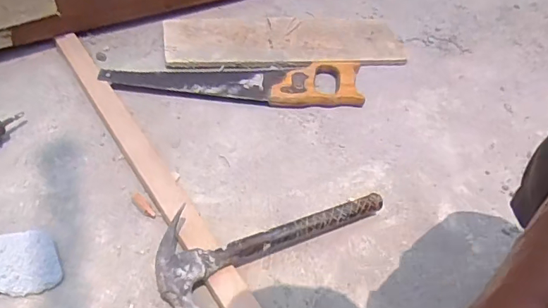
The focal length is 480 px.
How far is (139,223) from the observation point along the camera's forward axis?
0.565 meters

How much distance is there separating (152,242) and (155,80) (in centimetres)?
29.3

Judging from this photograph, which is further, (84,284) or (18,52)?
(18,52)

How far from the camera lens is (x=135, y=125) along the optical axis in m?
0.661

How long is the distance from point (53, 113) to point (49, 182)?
0.131 metres

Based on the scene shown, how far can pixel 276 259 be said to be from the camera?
559 mm

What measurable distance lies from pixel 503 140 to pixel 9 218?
0.696 meters

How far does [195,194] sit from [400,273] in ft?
0.873

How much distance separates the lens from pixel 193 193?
0.606 metres

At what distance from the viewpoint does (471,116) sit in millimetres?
784

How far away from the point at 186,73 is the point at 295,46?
206 mm

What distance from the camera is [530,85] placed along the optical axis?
864 millimetres

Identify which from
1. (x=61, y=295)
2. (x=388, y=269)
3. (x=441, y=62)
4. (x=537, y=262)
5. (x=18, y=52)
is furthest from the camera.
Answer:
(x=441, y=62)

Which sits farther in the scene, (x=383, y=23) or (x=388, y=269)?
(x=383, y=23)

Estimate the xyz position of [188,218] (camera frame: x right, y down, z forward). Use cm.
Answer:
(-10.1, 7.6, 55.7)

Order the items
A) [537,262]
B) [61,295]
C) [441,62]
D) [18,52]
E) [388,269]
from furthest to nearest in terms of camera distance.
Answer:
[441,62] → [18,52] → [388,269] → [61,295] → [537,262]

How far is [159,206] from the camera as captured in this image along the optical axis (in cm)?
57.3

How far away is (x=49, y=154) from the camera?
24.66 inches

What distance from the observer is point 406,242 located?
0.596 meters

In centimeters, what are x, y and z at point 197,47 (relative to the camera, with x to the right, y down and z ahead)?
(-13.2, -18.2, 80.6)

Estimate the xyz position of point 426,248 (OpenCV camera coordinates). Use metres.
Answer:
(0.185, 0.115, 0.594)

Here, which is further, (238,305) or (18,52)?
(18,52)

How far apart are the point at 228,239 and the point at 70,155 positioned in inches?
9.81
